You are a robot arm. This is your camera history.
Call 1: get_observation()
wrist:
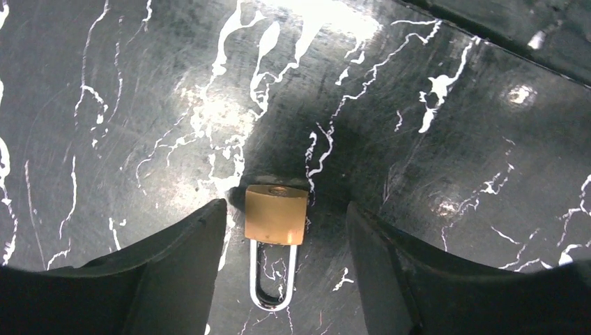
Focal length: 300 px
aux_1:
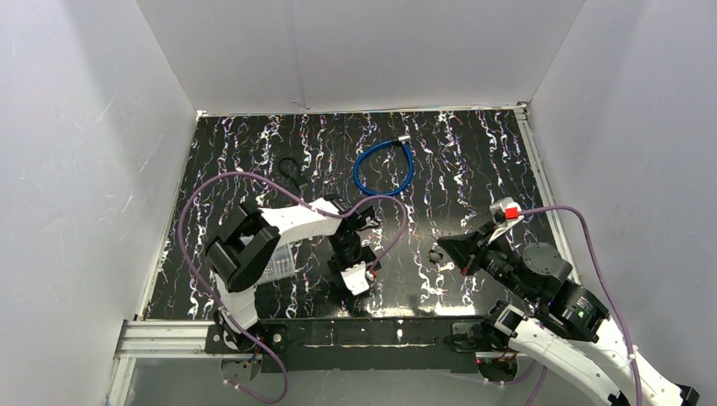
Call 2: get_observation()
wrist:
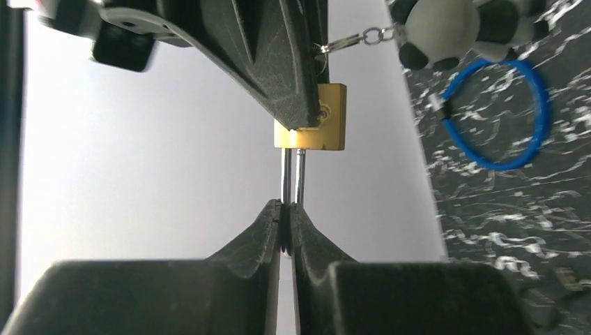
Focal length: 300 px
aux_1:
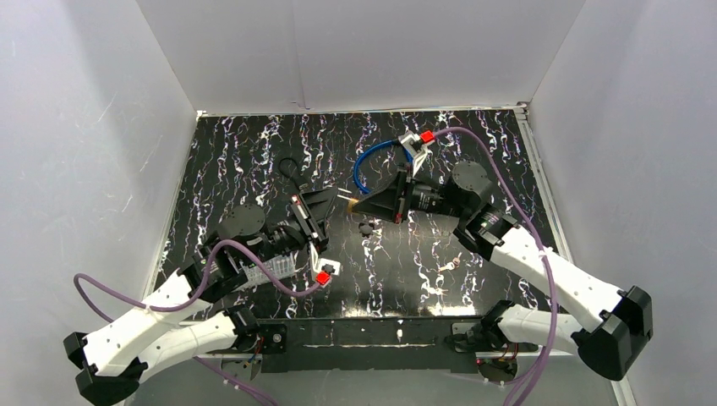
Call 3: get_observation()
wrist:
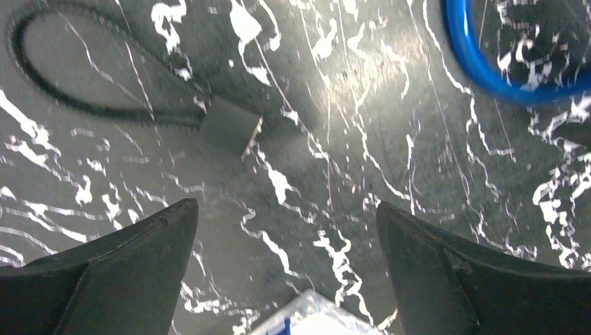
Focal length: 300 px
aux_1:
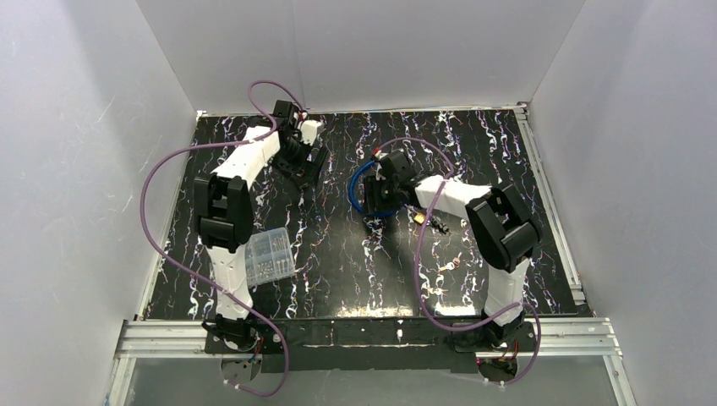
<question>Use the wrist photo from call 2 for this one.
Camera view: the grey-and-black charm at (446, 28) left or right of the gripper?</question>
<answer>right</answer>
